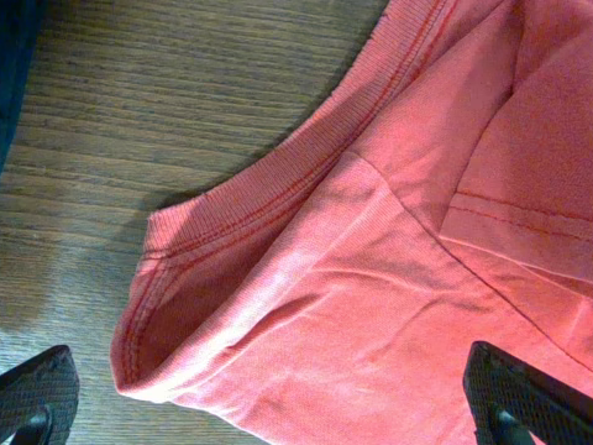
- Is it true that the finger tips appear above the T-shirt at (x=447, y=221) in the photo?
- No.
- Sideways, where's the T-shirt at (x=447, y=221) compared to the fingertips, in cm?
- For the T-shirt at (x=447, y=221): 7.1 centimeters right.
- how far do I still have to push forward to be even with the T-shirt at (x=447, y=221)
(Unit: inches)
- Roughly 3.0 inches.
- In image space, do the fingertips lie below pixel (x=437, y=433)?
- No.
